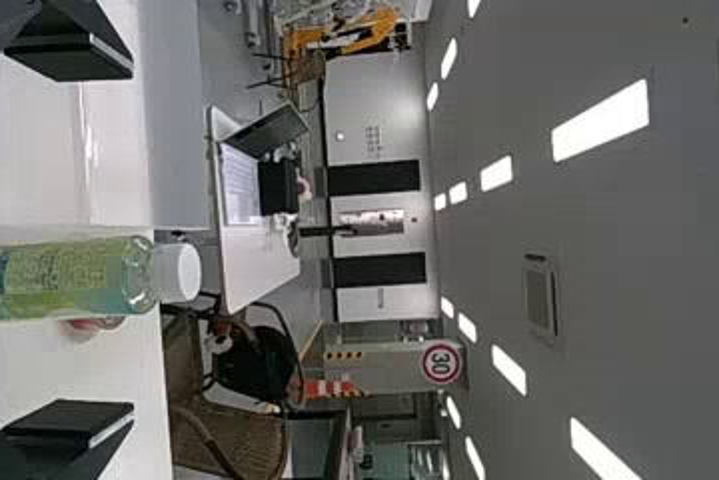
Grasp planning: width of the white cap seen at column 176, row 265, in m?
0.035 m or so.
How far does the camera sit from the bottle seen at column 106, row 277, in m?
It's roughly 0.270 m from the lens.
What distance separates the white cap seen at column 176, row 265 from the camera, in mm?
About 278 mm.
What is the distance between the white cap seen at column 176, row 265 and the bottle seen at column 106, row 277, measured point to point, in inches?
Estimated: 1.7 in.
